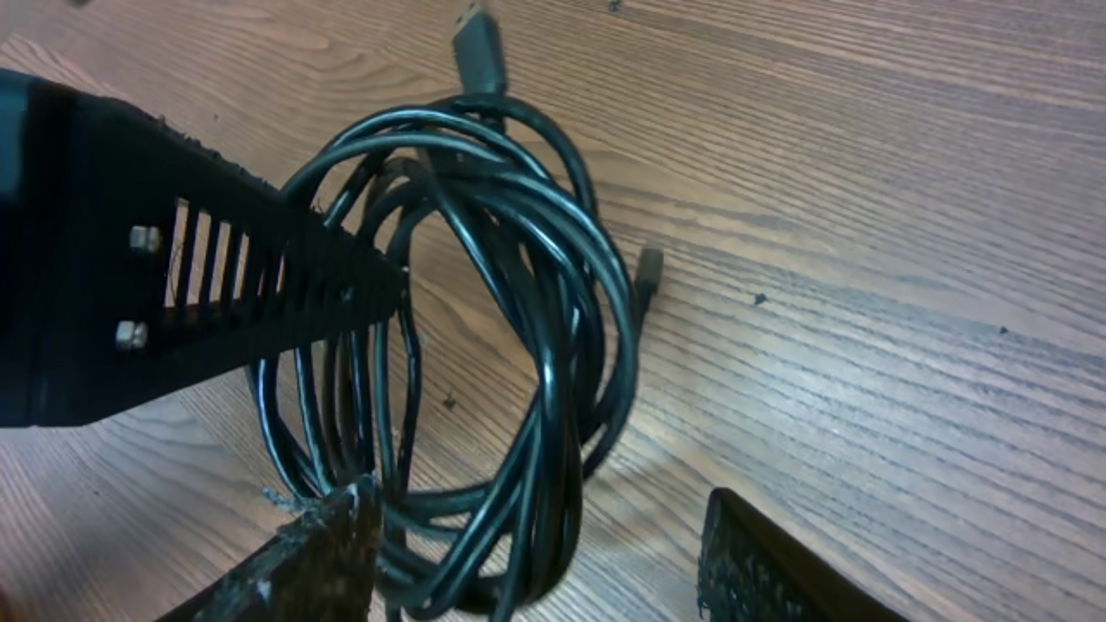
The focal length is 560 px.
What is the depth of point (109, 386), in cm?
11.4
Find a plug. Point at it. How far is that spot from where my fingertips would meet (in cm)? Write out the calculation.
Where the fingertips would meet: pixel (546, 514), depth ≈ 9.5 cm
Plug: pixel (481, 44), depth ≈ 38.0 cm
Forward = object depth - fingertip depth = 38.0 - 9.5 = 28.5 cm
Right of the fingertips ≈ -4.5 cm
Down from the fingertips ≈ -21.4 cm
Distance = √(forward² + right² + down²) = √(28.5² + (-4.5)² + (-21.4)²) = 35.9 cm
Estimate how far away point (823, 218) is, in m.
0.28
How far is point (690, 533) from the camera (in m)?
0.26
